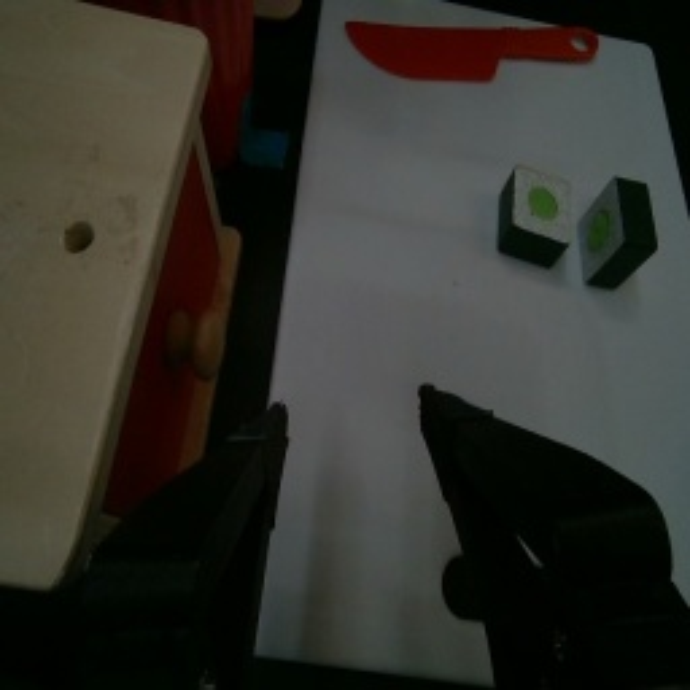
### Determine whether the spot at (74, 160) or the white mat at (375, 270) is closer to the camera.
the spot at (74, 160)

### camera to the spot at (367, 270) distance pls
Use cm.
approximately 25.9 cm

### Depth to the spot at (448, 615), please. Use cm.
approximately 20.7 cm

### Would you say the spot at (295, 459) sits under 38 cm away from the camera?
yes

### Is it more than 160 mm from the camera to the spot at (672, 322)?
yes

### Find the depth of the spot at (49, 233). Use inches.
approximately 5.0 in

